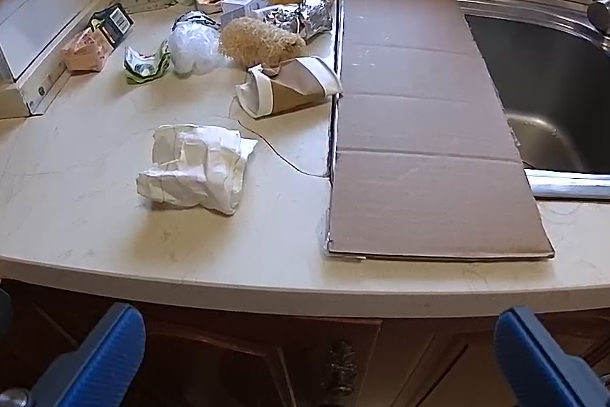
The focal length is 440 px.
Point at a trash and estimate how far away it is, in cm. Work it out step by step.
Location: (200, 164)
Opposite edges: (187, 206), (203, 125)
Size in pixels = √((203 − 187)² + (206 − 125)²) = 83 px
Actual size ≈ 6.0 cm
Distance = focal length × actual size ÷ size in pixels = 440 × 6.0 ÷ 83 = 31.8 cm
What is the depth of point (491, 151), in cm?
36.1
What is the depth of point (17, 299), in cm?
34.4
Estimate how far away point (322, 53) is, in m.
0.479
